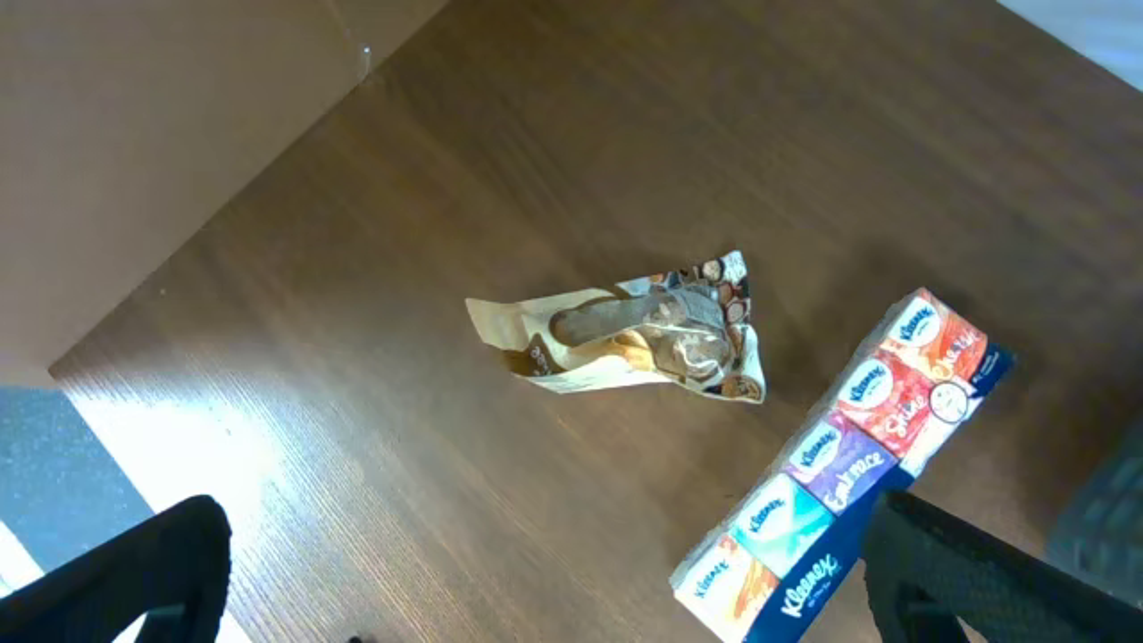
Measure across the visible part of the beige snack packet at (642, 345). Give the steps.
Actual span ≈ 17.6 cm
Edges: (509, 369), (750, 326)
Span in the image = √((750 - 509)² + (369 - 326)²) = 245 px
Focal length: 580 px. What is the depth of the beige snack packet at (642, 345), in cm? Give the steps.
Distance from the camera = focal length × actual span / span in the image = 580 × 17.6 / 245 = 41.7 cm
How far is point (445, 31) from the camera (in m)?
0.54
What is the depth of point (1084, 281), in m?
0.44
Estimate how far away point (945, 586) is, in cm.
7.2
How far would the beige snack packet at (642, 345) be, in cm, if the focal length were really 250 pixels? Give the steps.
Distance from the camera = focal length × actual span / span in the image = 250 × 17.6 / 245 = 18.0 cm
